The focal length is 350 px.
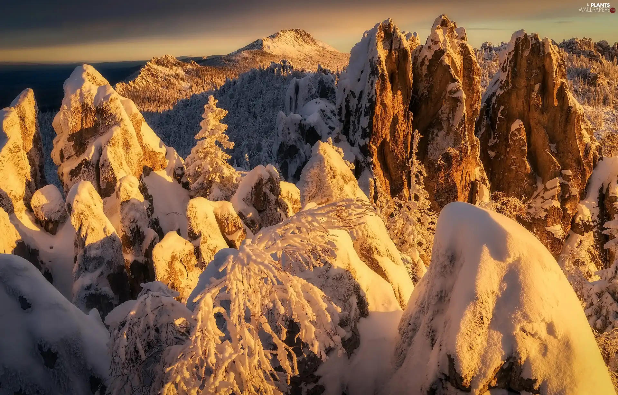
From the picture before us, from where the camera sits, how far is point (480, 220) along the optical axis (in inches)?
233

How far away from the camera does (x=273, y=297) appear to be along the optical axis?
4438 mm

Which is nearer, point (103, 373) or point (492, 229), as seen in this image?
point (492, 229)

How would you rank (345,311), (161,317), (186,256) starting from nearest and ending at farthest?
(161,317), (345,311), (186,256)

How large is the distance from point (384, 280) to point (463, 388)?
11.2ft

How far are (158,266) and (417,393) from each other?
1121 cm

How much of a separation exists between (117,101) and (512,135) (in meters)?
31.4

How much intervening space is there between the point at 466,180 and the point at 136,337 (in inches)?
1212

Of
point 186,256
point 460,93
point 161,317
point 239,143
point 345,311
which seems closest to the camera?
point 161,317

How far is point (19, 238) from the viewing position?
44.4ft

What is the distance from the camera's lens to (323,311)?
4.70 metres

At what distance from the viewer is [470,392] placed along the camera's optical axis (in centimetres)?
517

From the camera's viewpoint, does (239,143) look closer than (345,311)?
No

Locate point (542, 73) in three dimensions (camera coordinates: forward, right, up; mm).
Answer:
(30547, 20462, 10930)

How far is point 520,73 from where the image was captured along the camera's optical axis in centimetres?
3103

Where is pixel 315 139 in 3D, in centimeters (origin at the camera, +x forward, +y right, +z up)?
(3281, 59, 543)

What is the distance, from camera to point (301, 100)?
44000 mm

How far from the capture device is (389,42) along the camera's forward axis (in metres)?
29.6

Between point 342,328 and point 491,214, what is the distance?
344cm

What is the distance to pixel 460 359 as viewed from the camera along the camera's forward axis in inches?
205

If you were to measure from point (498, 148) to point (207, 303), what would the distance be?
116 ft

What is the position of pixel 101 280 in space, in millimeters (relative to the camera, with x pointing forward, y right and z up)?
(13789, -8204, -3289)

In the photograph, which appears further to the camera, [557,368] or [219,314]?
[219,314]
